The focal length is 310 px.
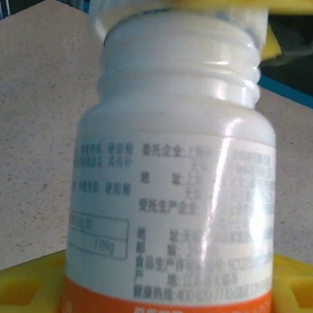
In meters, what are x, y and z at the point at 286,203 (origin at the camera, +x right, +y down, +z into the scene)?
(0.171, 0.062, 0.407)

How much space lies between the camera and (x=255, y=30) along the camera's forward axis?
63mm

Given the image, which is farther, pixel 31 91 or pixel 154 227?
pixel 31 91

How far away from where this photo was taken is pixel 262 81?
2.028 feet

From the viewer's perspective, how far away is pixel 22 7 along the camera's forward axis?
58.9 centimetres

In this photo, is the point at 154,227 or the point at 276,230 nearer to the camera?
the point at 154,227

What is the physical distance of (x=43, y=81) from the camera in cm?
46.6

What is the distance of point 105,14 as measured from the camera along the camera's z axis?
0.064 metres

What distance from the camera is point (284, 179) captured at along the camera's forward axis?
0.436m

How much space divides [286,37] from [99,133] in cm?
9.0

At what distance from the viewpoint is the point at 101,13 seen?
6.4cm

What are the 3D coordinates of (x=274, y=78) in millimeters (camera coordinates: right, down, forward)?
(241, -159, 630)

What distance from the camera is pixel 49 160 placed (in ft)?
1.220

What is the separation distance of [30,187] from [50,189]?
0.070ft

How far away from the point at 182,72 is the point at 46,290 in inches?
2.08

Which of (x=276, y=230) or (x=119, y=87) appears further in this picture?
(x=276, y=230)

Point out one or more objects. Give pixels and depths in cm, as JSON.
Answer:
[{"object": "small white bottle", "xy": [170, 190], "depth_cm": 5.4}]

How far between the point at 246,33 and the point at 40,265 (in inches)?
2.79
